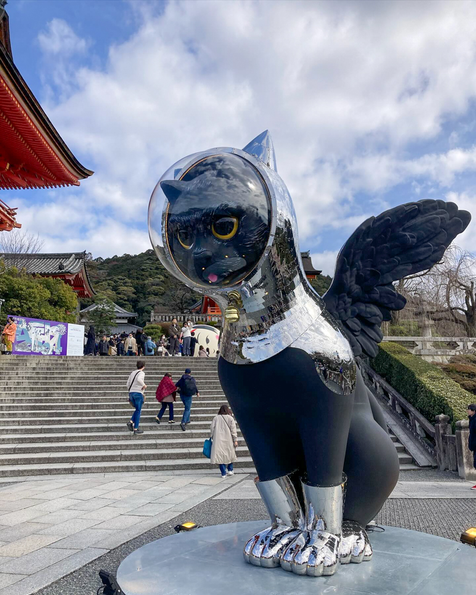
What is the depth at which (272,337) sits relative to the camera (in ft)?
7.20

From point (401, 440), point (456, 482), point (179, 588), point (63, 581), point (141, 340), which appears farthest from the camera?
point (141, 340)

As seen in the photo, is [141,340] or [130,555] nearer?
[130,555]

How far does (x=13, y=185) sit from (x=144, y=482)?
35.6 feet

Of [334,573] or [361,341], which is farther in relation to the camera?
[361,341]

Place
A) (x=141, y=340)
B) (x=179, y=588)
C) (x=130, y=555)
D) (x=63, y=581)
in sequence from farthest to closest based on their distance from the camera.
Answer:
(x=141, y=340) → (x=63, y=581) → (x=130, y=555) → (x=179, y=588)

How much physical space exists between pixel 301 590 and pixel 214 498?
406 cm

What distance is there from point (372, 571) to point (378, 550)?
32 centimetres

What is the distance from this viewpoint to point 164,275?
5291 centimetres

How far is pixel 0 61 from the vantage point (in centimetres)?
888

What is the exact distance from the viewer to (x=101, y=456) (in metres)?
7.96

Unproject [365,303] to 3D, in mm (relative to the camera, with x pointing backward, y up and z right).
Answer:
(-2730, -37, 748)

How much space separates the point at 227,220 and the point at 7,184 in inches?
553

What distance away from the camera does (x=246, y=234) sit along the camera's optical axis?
2084 mm

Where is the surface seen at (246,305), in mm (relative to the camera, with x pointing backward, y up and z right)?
(-2232, -39, 42)

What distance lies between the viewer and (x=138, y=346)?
2161 cm

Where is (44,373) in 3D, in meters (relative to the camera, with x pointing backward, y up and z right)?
(-12.98, -2.14, -5.40)

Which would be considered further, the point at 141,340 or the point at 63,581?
the point at 141,340

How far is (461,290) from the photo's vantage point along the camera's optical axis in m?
16.5

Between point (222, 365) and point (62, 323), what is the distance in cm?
1506

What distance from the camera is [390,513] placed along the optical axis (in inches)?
200

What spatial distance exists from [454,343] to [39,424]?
44.3ft

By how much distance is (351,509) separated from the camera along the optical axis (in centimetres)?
240
